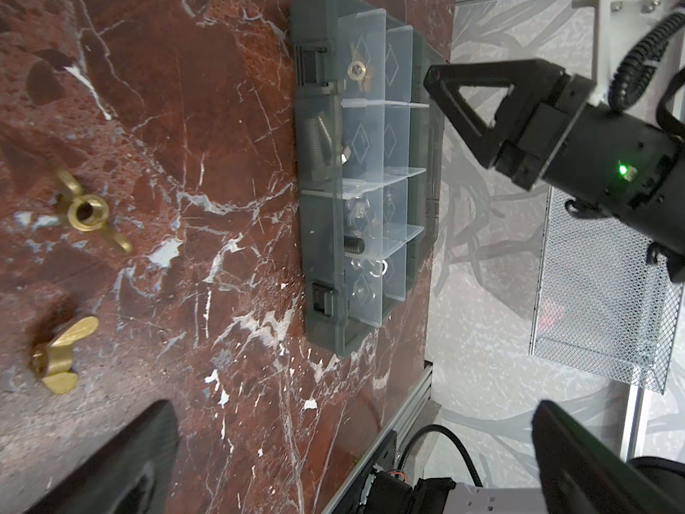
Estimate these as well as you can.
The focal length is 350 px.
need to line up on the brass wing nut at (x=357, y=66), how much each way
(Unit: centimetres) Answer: Shift 0.1 cm to the right and 6.1 cm up.
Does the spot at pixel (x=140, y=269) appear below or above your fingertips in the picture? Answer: The spot at pixel (x=140, y=269) appears above the fingertips in the picture.
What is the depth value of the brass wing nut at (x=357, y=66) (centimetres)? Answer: Looks like 32.5 cm.
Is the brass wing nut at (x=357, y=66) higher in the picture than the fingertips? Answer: Yes.
